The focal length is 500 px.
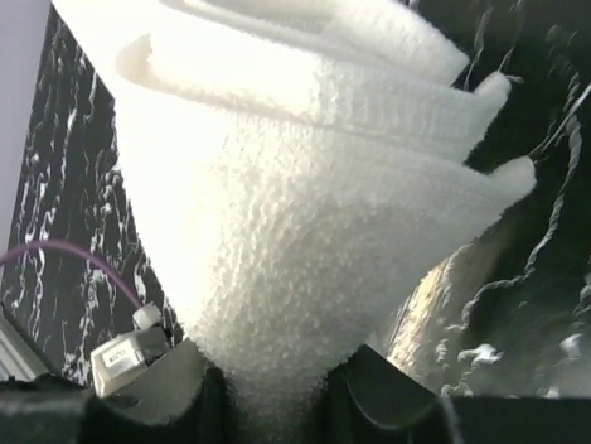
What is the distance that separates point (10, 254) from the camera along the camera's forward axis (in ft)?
2.188

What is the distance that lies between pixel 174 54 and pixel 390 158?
0.038m

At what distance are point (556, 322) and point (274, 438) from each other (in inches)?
9.09

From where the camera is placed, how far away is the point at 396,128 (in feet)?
0.250

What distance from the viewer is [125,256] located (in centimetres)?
51.9

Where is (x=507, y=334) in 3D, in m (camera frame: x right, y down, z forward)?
(0.122, 0.065, 0.284)

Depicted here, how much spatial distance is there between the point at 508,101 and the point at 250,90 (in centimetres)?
25.5

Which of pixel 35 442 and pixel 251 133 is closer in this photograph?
pixel 35 442

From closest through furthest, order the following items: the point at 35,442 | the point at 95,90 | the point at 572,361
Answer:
1. the point at 35,442
2. the point at 572,361
3. the point at 95,90

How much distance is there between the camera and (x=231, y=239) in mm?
77

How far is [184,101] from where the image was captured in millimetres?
72

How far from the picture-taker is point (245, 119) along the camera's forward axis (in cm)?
7.1

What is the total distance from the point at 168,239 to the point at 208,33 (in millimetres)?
33

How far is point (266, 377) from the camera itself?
87 mm

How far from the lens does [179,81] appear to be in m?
0.079

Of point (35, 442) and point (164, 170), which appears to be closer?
point (35, 442)

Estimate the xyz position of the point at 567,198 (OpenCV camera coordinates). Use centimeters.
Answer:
(14.7, -1.2, 26.9)

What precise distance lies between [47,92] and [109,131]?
16.4 cm

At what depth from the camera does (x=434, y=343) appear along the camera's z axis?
0.311 meters

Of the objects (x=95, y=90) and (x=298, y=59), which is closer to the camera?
(x=298, y=59)

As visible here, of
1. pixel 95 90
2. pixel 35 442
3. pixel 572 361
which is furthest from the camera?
pixel 95 90

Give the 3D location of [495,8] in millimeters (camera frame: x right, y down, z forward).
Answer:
(117, -125, 295)

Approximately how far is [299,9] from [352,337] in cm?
6.4
